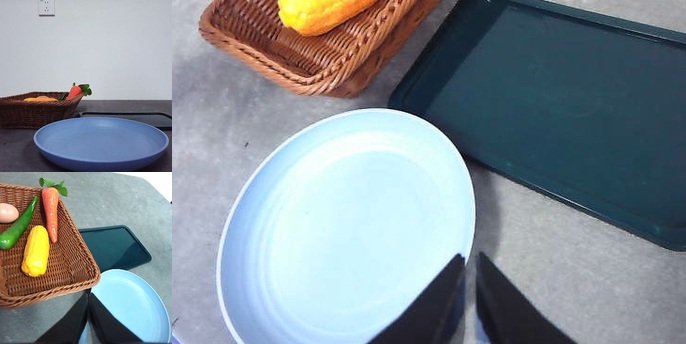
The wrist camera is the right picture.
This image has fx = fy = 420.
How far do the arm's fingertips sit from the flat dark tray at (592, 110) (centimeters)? 22.6 centimeters
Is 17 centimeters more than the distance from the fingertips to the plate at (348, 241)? no
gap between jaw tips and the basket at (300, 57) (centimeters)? 35.2 centimeters
